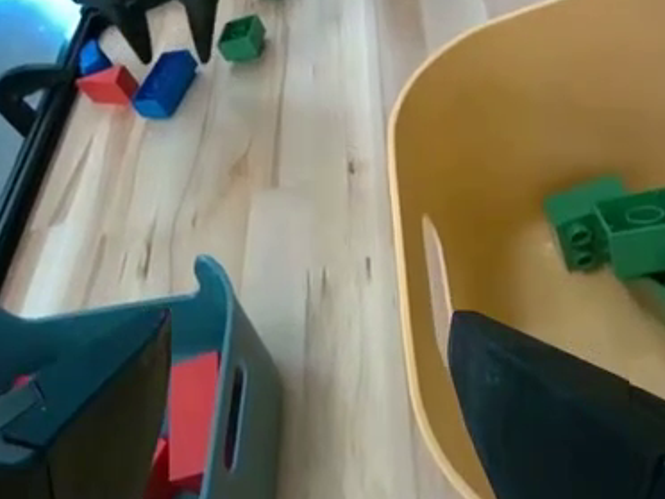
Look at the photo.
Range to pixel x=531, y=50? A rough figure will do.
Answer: Its depth is about 0.23 metres.
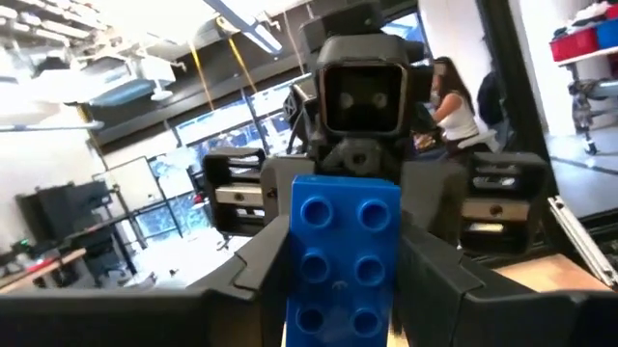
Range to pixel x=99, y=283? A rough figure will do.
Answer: Its depth is about 3.67 metres.
